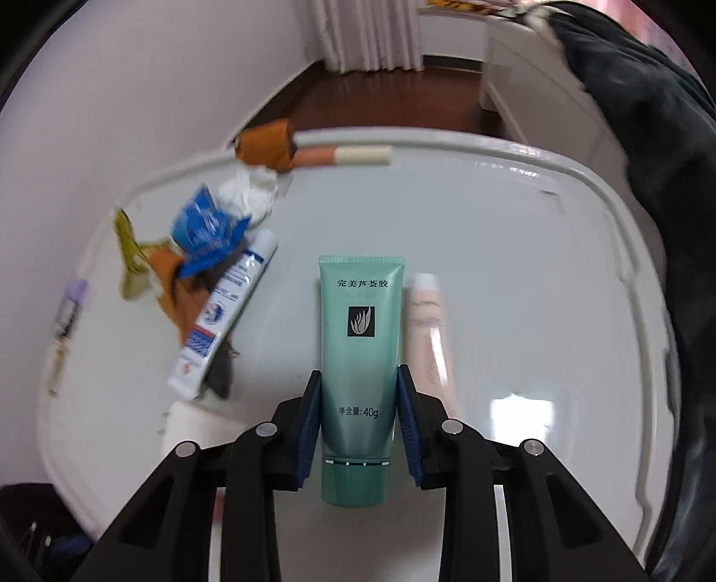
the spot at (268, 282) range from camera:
173 mm.
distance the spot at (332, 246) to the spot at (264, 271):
49 mm.
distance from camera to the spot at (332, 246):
178 mm.
